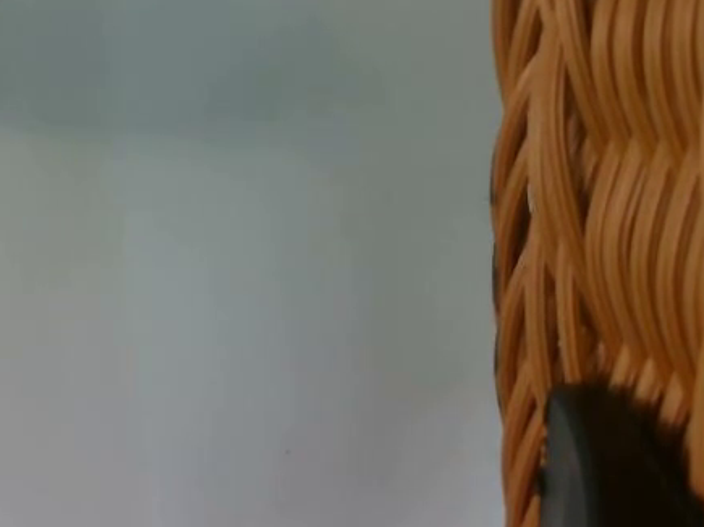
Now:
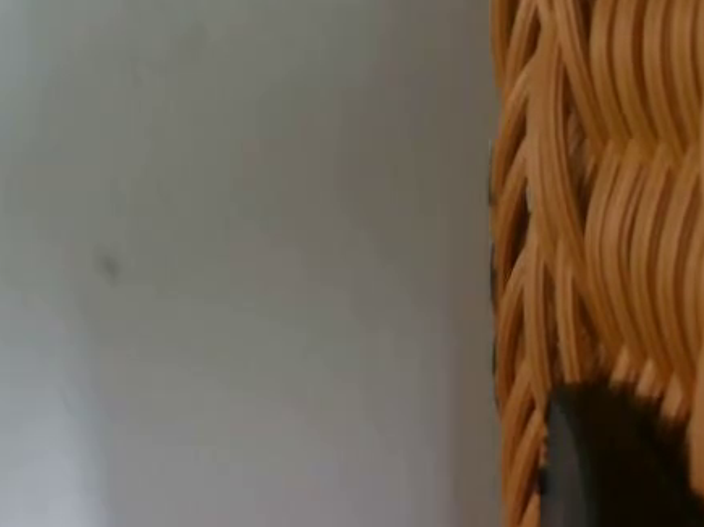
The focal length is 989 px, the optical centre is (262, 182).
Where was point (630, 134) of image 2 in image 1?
moved
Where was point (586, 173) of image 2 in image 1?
moved
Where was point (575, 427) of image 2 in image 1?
on the gripper
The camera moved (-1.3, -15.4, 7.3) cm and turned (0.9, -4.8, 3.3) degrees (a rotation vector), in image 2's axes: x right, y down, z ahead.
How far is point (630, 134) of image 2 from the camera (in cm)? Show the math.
Same point in image 1: it moved, so can't triangulate
Estimated depth: about 10.9 cm
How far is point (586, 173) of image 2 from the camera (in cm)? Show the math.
Same point in image 1: it moved, so can't triangulate
Estimated depth: about 11.6 cm
